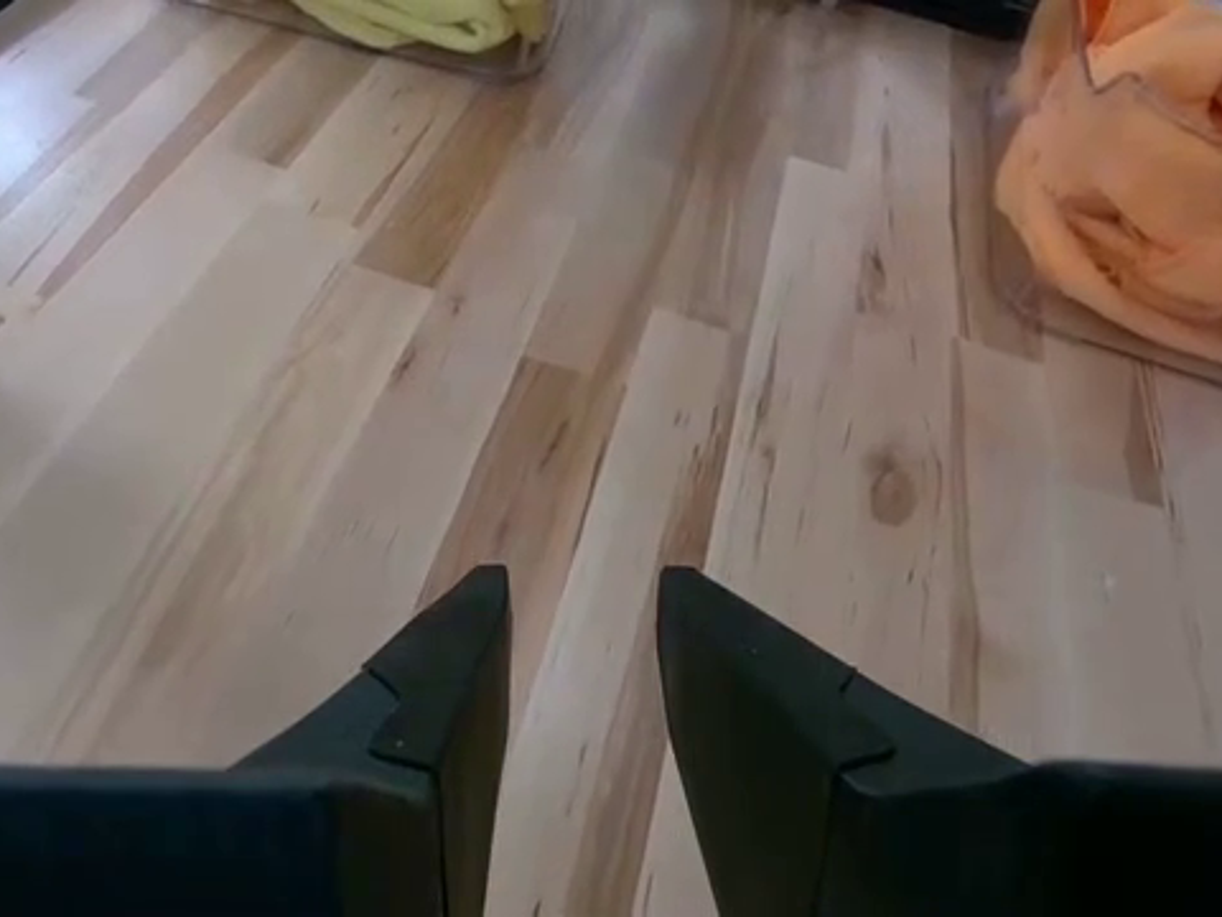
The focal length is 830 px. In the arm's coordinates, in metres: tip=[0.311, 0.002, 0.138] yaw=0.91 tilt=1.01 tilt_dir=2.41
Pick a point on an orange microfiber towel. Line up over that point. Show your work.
Orange microfiber towel: pixel (1159, 177)
Spot straight below the gripper: (491, 861)
Gap right in the picture ≈ 0.261 m
Gap up in the picture ≈ 0.246 m
Picture right, in the arm's axes = (cos(yaw), sin(yaw)) = (cos(0.91), sin(0.91)) = (0.614, 0.790)
Picture up, in the arm's axes = (-sin(yaw), cos(yaw)) = (-0.790, 0.614)
Move = gap right × picture right + gap up × picture up = 0.261 × (0.614, 0.790) + 0.246 × (-0.790, 0.614) = (-0.034, 0.357) m
Goal = tip + move = (0.311, 0.002) + (-0.034, 0.357) = (0.277, 0.359) m
Length of the move = √((-0.034)² + 0.357²) = 0.359 m
Lined up to begin with (within 0.02 m)? 0.359 ≥ 0.02, so no
